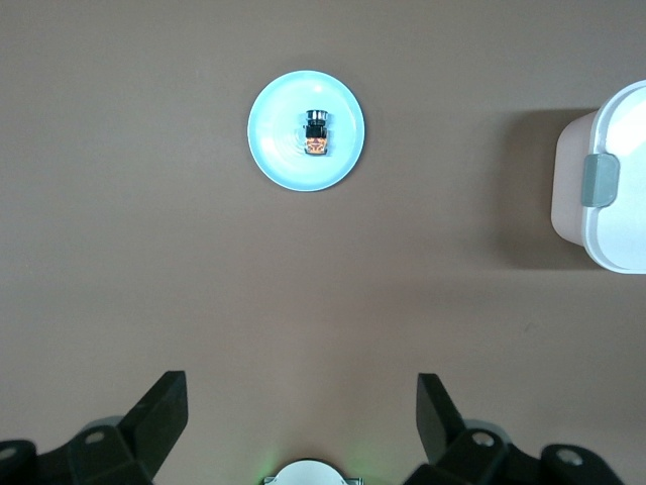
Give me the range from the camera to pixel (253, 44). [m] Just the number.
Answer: 0.616
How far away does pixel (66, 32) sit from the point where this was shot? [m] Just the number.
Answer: 0.625
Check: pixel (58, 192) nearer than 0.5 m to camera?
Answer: no
